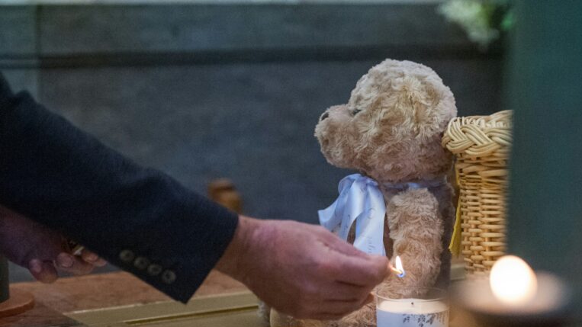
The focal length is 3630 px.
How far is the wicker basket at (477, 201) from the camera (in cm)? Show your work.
Edge pixels: (477, 115), (477, 271)
Real size ≈ 13.5 cm
Size in the image = 271 − 115 = 156 px
Depth = focal length × real size ÷ size in the image = 3630 × 13.5 ÷ 156 = 314.1 cm
